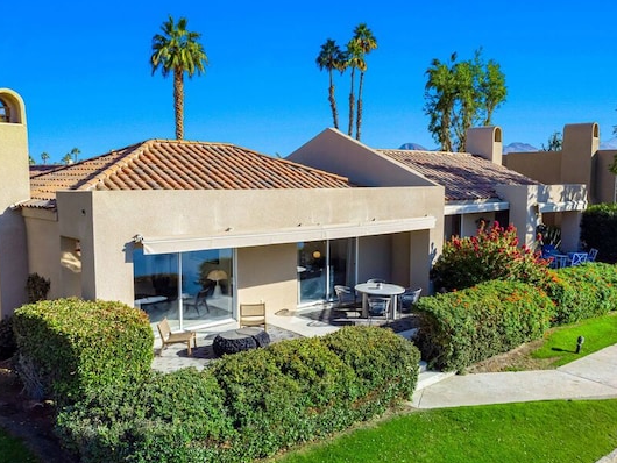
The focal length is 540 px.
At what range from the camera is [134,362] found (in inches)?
543

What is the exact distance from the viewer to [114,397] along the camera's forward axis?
12229 mm

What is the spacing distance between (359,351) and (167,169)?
12229 millimetres

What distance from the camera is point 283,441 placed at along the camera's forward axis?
12921 mm

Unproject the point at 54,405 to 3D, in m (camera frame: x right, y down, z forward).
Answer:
(-6.82, 4.67, 14.68)

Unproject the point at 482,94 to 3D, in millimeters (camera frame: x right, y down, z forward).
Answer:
(22532, -17699, 69895)

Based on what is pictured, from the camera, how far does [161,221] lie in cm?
1772

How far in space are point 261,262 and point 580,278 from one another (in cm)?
1488

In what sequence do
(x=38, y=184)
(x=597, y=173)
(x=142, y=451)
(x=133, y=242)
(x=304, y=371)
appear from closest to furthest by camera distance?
(x=142, y=451) → (x=304, y=371) → (x=133, y=242) → (x=38, y=184) → (x=597, y=173)

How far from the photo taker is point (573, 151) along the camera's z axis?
1818 inches

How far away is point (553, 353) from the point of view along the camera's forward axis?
811 inches

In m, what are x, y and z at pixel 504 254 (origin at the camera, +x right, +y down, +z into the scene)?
(8.50, 0.98, 23.33)

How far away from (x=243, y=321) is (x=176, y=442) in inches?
376

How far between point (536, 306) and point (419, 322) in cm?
561

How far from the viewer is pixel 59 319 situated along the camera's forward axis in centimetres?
1414

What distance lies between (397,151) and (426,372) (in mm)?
23035

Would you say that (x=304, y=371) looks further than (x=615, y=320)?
No

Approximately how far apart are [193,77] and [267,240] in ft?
119

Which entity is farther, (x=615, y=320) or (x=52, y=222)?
(x=615, y=320)

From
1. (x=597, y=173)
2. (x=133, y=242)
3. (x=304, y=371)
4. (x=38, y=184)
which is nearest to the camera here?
(x=304, y=371)

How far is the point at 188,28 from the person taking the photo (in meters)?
51.1

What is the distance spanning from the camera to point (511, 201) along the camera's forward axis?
32.7 m

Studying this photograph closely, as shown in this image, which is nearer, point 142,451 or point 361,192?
point 142,451
